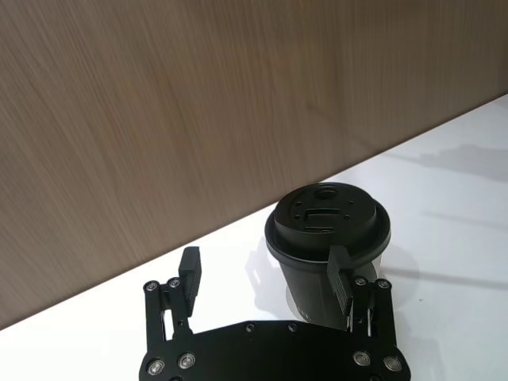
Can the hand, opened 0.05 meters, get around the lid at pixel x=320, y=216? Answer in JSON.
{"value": false}
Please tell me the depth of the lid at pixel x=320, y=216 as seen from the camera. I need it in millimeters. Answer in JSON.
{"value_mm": 208}
